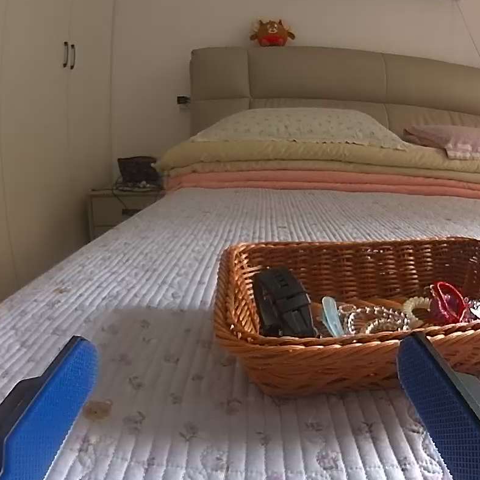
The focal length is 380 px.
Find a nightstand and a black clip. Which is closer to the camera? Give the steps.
Nightstand: pixel (118, 206), depth ≈ 171.2 cm
Black clip: pixel (283, 304), depth ≈ 24.6 cm
Comparison: 24.6 < 171.2
Closer: black clip
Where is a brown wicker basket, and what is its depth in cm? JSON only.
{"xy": [371, 371], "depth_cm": 22.7}
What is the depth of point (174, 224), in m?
0.73
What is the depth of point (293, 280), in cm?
26.0
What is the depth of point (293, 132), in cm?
122.8
